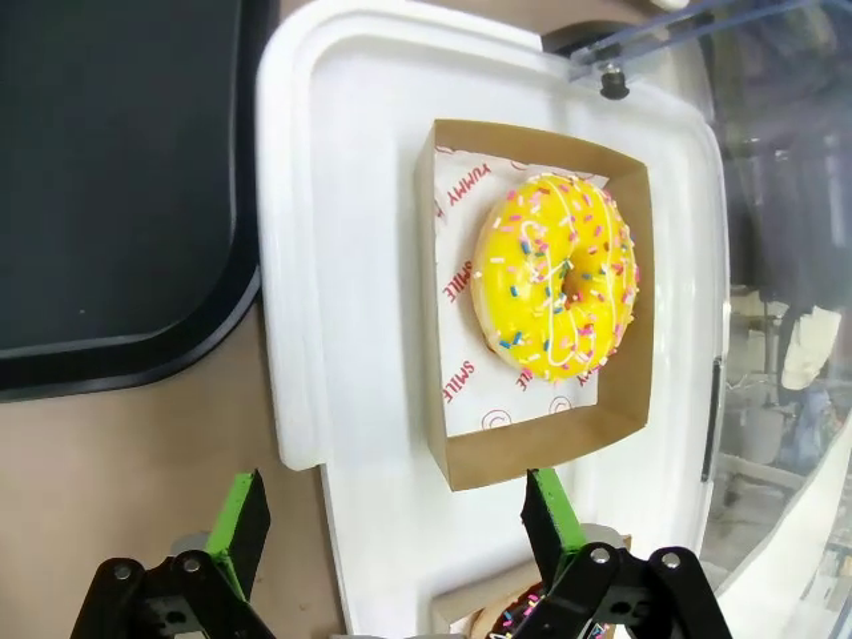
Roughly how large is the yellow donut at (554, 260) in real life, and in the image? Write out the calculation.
Real size ≈ 8.9 cm
Opposite edges: (555, 176), (555, 380)
Size in the image = 380 − 176 = 204 px
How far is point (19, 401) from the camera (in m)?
0.13
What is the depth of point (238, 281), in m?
0.16
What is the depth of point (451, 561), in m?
0.22
